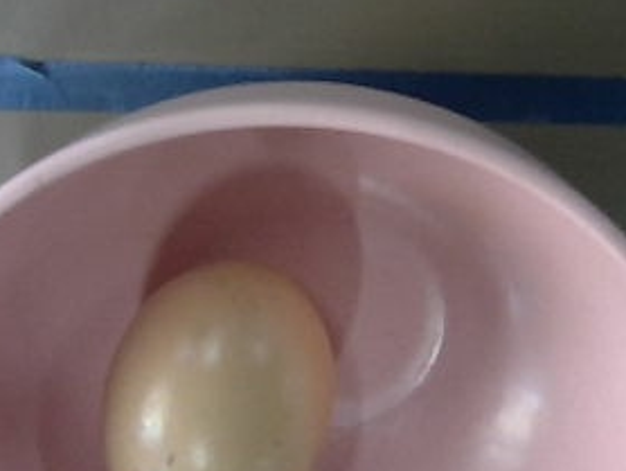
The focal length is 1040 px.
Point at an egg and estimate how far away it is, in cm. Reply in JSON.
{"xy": [224, 370], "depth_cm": 18.5}
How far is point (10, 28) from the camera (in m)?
0.19
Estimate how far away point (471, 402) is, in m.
0.21
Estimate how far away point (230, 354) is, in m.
0.18
